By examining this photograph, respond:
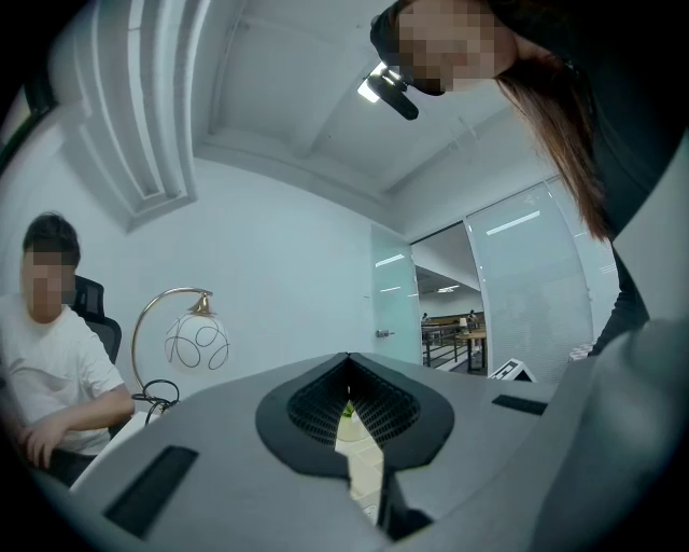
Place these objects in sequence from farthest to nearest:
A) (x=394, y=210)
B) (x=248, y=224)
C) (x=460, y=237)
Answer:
(x=394, y=210) > (x=460, y=237) > (x=248, y=224)

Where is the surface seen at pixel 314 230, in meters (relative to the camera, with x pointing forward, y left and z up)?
(1.614, 0.316, 0.470)

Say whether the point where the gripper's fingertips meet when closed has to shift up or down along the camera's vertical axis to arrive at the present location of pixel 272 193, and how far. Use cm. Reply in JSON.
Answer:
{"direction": "up", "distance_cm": 88.9}

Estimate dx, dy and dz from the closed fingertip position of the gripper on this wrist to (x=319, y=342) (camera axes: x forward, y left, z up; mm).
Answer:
(1222, 237, -519)

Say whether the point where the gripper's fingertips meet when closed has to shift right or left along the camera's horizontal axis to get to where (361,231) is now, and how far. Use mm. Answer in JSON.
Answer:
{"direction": "right", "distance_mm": 185}

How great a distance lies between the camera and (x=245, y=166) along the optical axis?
1.471m

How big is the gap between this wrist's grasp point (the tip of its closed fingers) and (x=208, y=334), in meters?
0.292

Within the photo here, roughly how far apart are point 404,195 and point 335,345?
272.5 cm

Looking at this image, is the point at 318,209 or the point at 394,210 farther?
the point at 394,210

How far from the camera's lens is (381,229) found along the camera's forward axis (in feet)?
7.268

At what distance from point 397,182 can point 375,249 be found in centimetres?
166.5

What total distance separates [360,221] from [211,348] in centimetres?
202.9

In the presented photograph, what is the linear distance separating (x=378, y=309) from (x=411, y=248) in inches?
50.34

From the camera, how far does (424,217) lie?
2.304m

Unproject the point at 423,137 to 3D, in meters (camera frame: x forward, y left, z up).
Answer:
(1.832, -1.151, 2.051)

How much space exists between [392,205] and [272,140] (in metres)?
2.210

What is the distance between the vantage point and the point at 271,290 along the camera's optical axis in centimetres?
123.5

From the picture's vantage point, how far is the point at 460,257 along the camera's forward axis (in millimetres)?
2403

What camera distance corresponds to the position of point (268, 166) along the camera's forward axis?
163.8cm

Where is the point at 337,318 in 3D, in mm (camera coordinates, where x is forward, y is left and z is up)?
(1488, 77, -399)

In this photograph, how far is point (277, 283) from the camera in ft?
4.184

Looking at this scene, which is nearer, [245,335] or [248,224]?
[245,335]

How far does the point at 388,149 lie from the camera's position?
2083mm

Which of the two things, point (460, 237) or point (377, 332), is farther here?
point (460, 237)

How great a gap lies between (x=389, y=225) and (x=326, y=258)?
4.803 feet

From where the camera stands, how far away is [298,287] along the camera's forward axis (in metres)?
1.369

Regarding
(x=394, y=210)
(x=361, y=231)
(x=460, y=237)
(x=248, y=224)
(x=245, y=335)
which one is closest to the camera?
(x=245, y=335)
